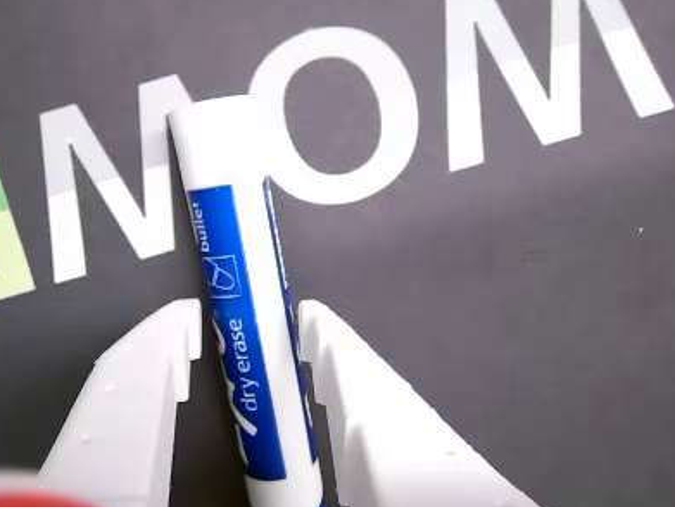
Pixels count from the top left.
Of point x=553, y=138 and point x=225, y=125, which is a longer way from the camera?
=> point x=553, y=138
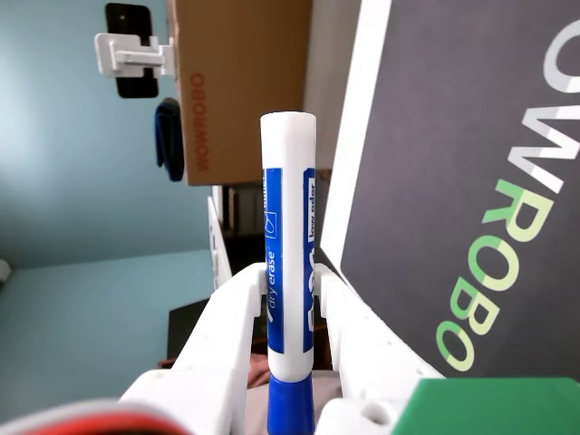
Of point x=337, y=42 and point x=35, y=225, which is a longer way from the camera?
=> point x=35, y=225
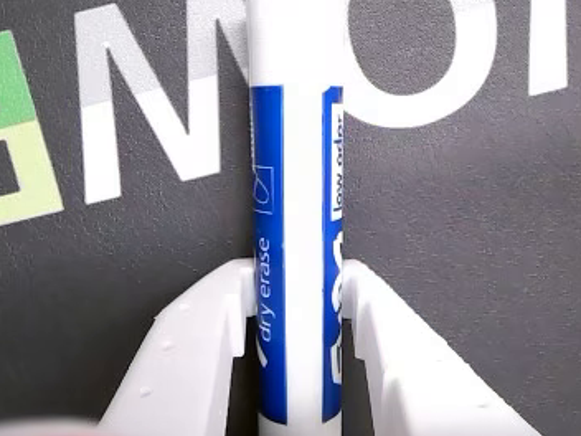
Of point x=292, y=170 and point x=563, y=274, which is a longer way from the camera?
=> point x=563, y=274
